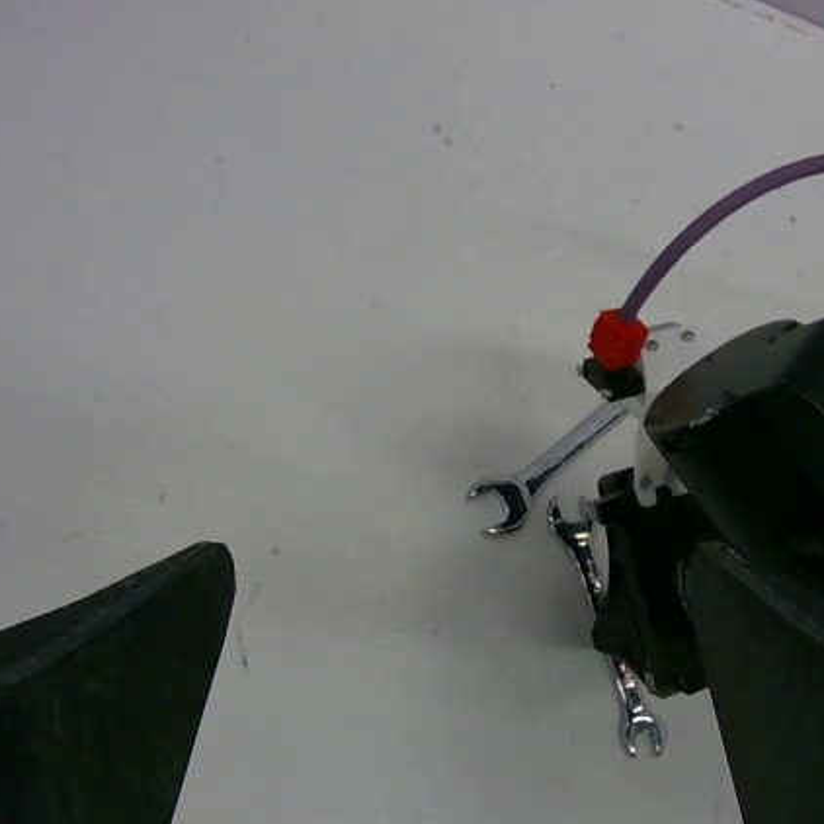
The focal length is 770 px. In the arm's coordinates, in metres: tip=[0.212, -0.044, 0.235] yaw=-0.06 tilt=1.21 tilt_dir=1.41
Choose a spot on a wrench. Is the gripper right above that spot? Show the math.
Wrench: at (637, 719)
Going straight down, the gripper lands at: (350, 657)
Gap right in the picture ≈ 0.155 m
Gap up in the picture ≈ -0.031 m
Picture right, in the arm's axes = (cos(yaw), sin(yaw)) = (cos(-0.06), sin(-0.06)) = (0.998, -0.060)
Picture up, in the arm's axes = (-sin(yaw), cos(yaw)) = (0.060, 0.998)
Move = gap right × picture right + gap up × picture up = 0.155 × (0.998, -0.060) + (-0.031) × (0.060, 0.998) = (0.153, -0.040) m
Target = tip + move = (0.212, -0.044) + (0.153, -0.040) = (0.365, -0.084) m
Distance to move = √(0.153² + (-0.040)²) = 0.158 m
Lined up (within 0.02 m)? 0.158 ≥ 0.02, so no
